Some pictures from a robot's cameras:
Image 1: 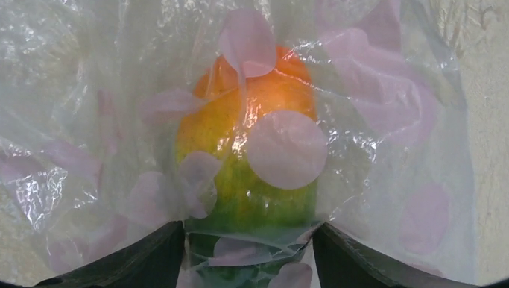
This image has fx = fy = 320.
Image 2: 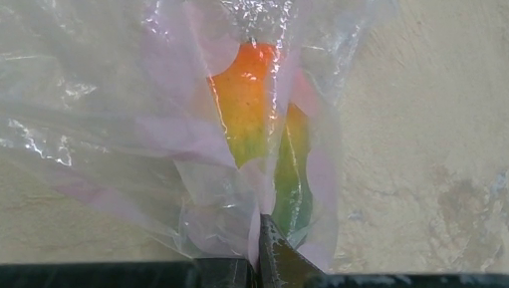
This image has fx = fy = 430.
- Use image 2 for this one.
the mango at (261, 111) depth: 7.8 inches
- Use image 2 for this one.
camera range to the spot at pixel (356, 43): 10.5 inches
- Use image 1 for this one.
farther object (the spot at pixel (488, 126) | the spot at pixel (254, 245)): The spot at pixel (488, 126)
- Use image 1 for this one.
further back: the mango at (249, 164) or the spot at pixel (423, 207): The spot at pixel (423, 207)
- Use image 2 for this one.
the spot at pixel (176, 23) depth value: 7.9 inches
